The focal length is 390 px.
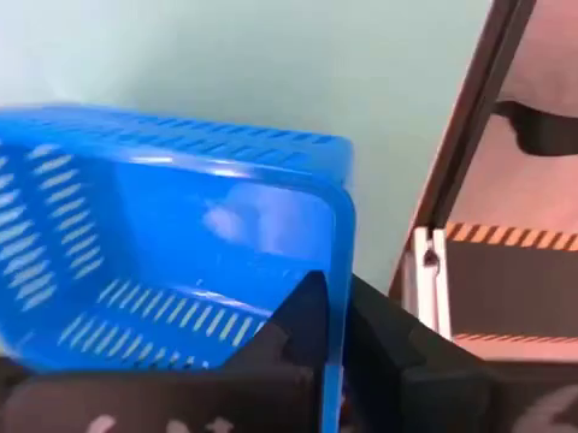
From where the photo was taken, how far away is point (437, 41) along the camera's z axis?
0.583 ft

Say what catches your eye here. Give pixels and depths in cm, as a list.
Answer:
- loose blue basket (148, 229): 19.9 cm

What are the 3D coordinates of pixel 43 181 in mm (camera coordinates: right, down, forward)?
(-101, -15, 162)

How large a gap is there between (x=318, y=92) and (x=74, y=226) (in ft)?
0.426

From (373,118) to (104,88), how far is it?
0.124 meters

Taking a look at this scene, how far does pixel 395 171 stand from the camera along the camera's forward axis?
0.207m

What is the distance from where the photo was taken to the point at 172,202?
0.189 m

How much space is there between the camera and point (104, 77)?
0.547ft

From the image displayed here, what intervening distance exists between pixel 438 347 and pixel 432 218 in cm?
17.5

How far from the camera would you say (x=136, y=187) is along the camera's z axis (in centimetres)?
18.9

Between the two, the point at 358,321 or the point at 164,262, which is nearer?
the point at 358,321

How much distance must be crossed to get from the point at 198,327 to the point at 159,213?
0.059m

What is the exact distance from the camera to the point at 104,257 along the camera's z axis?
202mm

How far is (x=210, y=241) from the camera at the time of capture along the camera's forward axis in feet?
0.636

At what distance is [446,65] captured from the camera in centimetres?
18.3

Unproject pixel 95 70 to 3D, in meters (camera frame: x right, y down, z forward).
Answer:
(-0.081, -0.062, 0.165)

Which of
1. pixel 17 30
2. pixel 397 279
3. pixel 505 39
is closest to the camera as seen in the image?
pixel 17 30

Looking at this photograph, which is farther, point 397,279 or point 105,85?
point 397,279
